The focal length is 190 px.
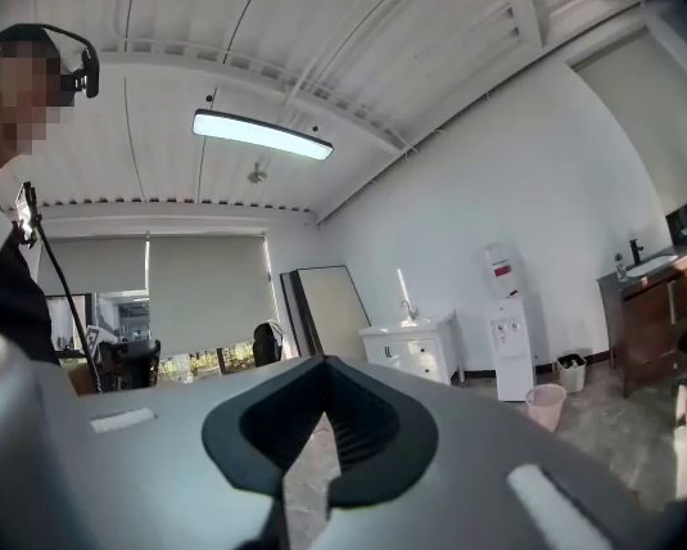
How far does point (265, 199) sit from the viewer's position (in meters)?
2.748

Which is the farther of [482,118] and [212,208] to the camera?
[212,208]

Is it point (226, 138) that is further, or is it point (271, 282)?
point (271, 282)

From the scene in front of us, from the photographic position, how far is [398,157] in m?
2.189

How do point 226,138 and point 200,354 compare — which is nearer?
point 226,138

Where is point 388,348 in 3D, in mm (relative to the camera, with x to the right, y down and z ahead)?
(531, 868, 2193)

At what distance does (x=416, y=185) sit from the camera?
7.217 feet

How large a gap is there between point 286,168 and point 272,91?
1206 mm

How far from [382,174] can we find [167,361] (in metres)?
3.948

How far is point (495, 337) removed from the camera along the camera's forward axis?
54.27 inches

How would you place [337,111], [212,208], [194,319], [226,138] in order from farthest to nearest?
[212,208], [194,319], [337,111], [226,138]

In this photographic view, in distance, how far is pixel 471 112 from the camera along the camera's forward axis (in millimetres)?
1510

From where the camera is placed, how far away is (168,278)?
203.8 cm

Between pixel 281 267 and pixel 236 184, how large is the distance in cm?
141.5

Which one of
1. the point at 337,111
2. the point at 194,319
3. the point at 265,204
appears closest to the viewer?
the point at 337,111

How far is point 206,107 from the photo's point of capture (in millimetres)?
1051

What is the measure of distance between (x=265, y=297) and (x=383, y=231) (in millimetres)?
2052

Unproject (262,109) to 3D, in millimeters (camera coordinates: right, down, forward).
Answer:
(-705, -1477, 1296)

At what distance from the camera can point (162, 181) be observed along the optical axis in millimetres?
1595

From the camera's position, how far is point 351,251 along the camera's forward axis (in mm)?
3196

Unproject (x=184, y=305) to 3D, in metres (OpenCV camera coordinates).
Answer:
(-2.112, 0.437, 2.100)

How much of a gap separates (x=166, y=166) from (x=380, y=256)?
9.664 feet

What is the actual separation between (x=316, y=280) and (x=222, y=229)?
165.8cm
